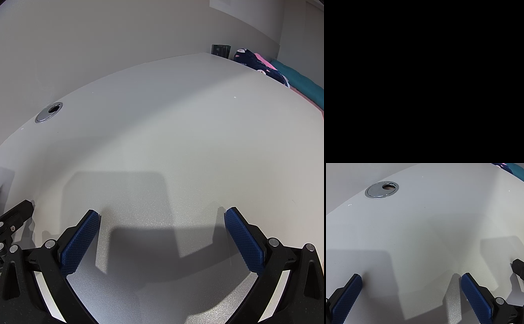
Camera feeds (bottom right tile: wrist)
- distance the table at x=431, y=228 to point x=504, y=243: 0.112 m
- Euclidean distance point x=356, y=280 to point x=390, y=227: 0.081 m
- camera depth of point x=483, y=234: 0.158 m
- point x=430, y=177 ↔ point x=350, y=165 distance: 0.170 m
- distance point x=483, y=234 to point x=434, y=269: 0.091 m
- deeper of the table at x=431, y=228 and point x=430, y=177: point x=430, y=177
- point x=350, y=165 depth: 0.146 m
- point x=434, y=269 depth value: 0.122 m
